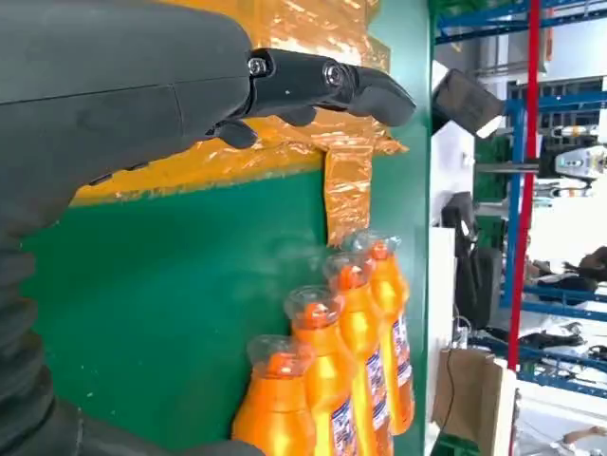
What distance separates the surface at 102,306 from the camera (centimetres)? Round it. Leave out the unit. 25
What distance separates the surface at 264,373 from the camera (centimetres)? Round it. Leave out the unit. 37
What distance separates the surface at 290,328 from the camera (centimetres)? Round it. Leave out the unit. 45
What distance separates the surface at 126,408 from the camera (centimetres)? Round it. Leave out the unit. 27
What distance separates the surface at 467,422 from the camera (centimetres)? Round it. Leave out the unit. 104
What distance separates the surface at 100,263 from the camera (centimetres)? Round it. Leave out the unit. 25
